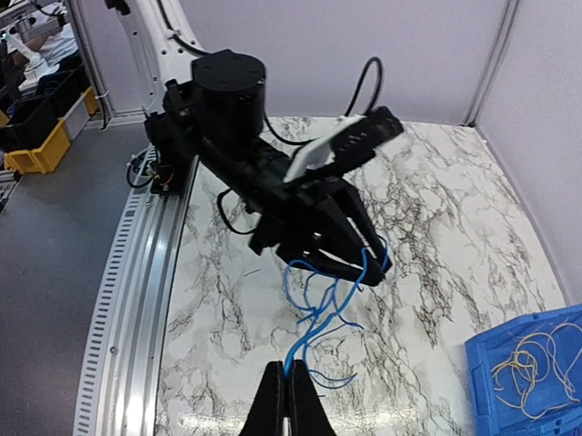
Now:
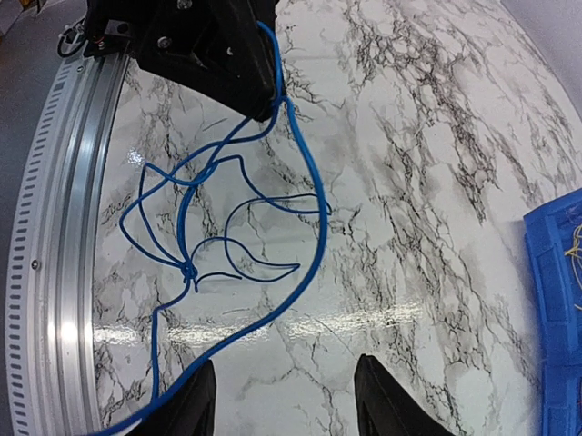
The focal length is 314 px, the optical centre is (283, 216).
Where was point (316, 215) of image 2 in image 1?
[315, 342]
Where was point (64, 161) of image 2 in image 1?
[137, 280]
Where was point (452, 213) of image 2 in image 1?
[411, 341]
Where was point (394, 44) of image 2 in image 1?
[385, 208]
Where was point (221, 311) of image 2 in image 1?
[249, 397]
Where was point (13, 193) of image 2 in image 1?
[92, 292]
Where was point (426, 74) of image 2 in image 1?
[407, 233]
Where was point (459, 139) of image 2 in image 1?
[424, 286]
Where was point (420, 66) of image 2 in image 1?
[403, 227]
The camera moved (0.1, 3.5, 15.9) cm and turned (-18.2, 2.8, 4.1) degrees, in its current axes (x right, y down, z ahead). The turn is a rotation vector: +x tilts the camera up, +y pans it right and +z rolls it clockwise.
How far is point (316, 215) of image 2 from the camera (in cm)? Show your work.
Same point in image 1: (315, 342)
Lens distortion: too large to triangulate
Estimated depth ≈ 27.7 cm
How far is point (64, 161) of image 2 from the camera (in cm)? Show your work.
Same point in image 1: (137, 280)
Lens distortion: too large to triangulate
Estimated depth ≈ 29.6 cm
